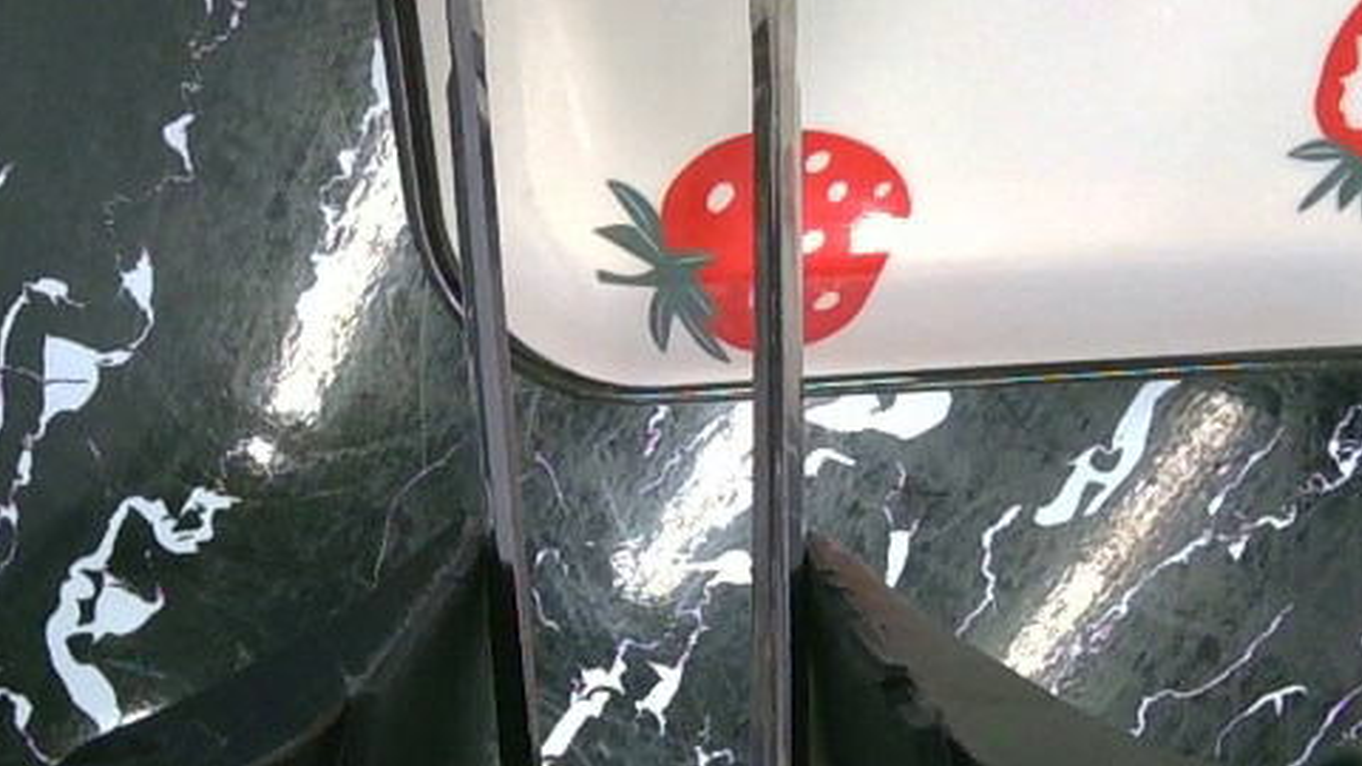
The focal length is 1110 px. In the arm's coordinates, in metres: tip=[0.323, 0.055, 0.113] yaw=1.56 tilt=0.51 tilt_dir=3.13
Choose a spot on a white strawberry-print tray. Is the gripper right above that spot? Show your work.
White strawberry-print tray: pixel (1184, 9)
Going straight down, the gripper lands at: (651, 368)
Gap right in the image ≈ 0.102 m
Gap up in the image ≈ 0.071 m
Image right, in the arm's axes = (cos(yaw), sin(yaw)) = (cos(1.56), sin(1.56)) = (0.011, 1.000)
Image up, in the arm's axes = (-sin(yaw), cos(yaw)) = (-1.000, 0.011)
Move = gap right * image right + gap up * image up = 0.102 * (0.011, 1.000) + 0.071 * (-1.000, 0.011) = (-0.070, 0.103) m
New position = tip + move = (0.323, 0.055) + (-0.070, 0.103) = (0.253, 0.158) m
Length of the move = sqrt((-0.070)^2 + 0.103^2) = 0.125 m
Lined up (within 0.02 m)? 0.125 >= 0.02, so no
